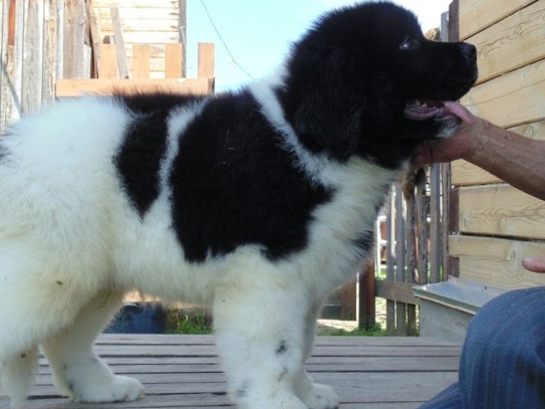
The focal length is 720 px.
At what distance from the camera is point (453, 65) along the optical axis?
2.66 metres

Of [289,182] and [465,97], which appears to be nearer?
[289,182]

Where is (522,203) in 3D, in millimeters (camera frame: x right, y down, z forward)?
(1501, -7, 4350)

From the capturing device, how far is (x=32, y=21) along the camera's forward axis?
8376 mm

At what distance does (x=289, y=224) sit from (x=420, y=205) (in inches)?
191

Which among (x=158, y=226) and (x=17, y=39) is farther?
(x=17, y=39)

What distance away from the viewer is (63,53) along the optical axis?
27.4 feet

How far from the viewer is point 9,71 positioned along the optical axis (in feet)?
27.5

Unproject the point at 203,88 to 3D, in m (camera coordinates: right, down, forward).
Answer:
(-0.60, -1.00, 6.18)

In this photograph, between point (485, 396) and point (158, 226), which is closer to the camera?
point (485, 396)

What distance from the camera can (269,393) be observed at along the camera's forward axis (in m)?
2.47

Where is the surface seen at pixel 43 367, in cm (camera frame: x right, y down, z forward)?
(-120, 85, 380)

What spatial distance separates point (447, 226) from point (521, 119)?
1876 millimetres

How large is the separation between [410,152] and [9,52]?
22.6 ft

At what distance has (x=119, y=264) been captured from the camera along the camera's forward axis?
8.75 ft

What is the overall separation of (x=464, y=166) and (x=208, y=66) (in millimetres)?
2543

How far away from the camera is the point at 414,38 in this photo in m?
2.70

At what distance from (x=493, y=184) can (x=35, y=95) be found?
5.69 m

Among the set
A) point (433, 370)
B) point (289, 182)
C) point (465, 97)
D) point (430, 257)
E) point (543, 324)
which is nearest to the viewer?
point (543, 324)

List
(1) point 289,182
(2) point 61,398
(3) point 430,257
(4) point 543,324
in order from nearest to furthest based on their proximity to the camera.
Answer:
1. (4) point 543,324
2. (1) point 289,182
3. (2) point 61,398
4. (3) point 430,257

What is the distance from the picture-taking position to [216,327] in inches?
99.9

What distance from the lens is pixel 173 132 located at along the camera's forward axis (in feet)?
8.84

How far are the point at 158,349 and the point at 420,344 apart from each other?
62.6 inches
